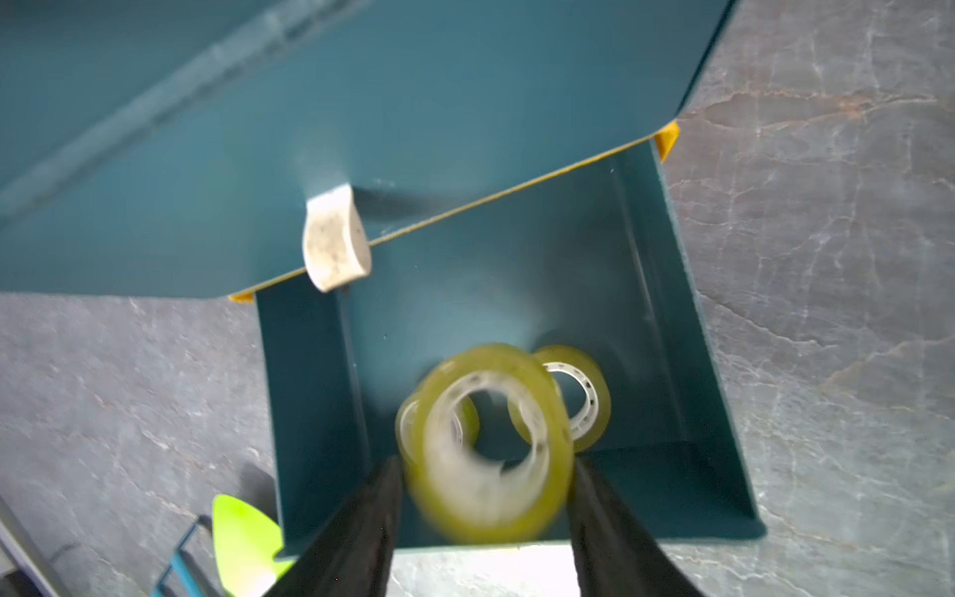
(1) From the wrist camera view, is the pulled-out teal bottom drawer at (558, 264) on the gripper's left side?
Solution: no
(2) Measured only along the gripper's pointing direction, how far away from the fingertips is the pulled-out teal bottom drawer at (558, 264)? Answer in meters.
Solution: 0.103 m
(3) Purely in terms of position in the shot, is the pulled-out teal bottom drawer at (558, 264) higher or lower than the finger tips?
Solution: higher
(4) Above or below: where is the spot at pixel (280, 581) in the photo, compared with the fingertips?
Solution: below
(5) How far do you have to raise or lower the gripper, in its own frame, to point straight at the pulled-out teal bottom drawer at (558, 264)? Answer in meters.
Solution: up: 0.020 m
